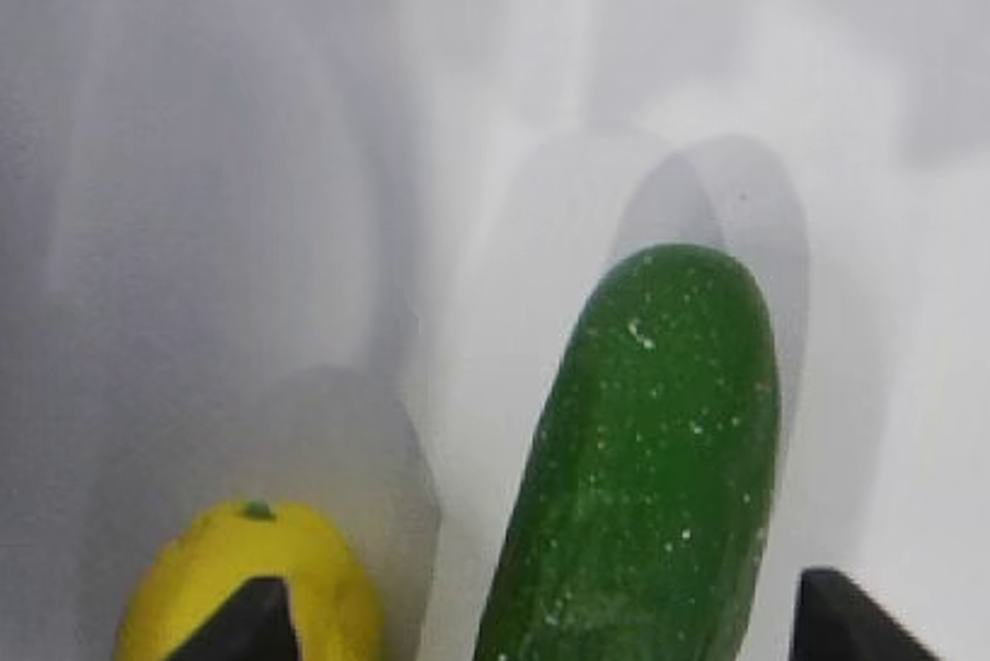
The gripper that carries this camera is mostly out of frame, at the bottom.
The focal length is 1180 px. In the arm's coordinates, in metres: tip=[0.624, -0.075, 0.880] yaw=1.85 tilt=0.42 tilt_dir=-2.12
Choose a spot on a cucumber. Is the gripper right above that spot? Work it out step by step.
Cucumber: pixel (618, 606)
Where the gripper would land: (643, 526)
Offset right in the picture ≈ -0.004 m
Offset up in the picture ≈ -0.012 m
Picture right, in the arm's axes = (cos(yaw), sin(yaw)) = (cos(1.85), sin(1.85)) = (-0.276, 0.961)
Picture up, in the arm's axes = (-sin(yaw), cos(yaw)) = (-0.961, -0.276)
Move = offset right · picture right + offset up · picture up = -0.004 · (-0.276, 0.961) + (-0.012) · (-0.961, -0.276) = (0.013, -0.001) m
New position = tip + move = (0.624, -0.075) + (0.013, -0.001) = (0.637, -0.076) m
Length of the move = √(0.013² + (-0.001)²) = 0.013 m
Lined up (within 0.02 m)? 0.013 < 0.02, so yes
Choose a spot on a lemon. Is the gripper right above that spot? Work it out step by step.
Lemon: pixel (240, 541)
Where the gripper would land: (643, 526)
Offset right in the picture ≈ -0.073 m
Offset up in the picture ≈ -0.009 m
Picture right, in the arm's axes = (cos(yaw), sin(yaw)) = (cos(1.85), sin(1.85)) = (-0.276, 0.961)
Picture up, in the arm's axes = (-sin(yaw), cos(yaw)) = (-0.961, -0.276)
Move = offset right · picture right + offset up · picture up = -0.073 · (-0.276, 0.961) + (-0.009) · (-0.961, -0.276) = (0.029, -0.068) m
New position = tip + move = (0.624, -0.075) + (0.029, -0.068) = (0.653, -0.143) m
Length of the move = √(0.029² + (-0.068)²) = 0.074 m
Lined up (within 0.02 m)? 0.074 ≥ 0.02, so no
